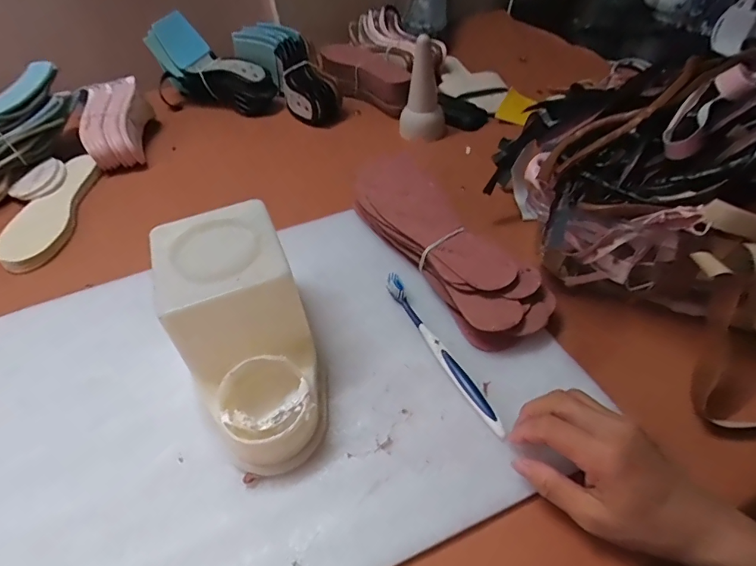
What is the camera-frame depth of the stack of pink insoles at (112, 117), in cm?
72.7
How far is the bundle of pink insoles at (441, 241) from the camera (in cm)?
50.9
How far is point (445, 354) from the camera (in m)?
0.409
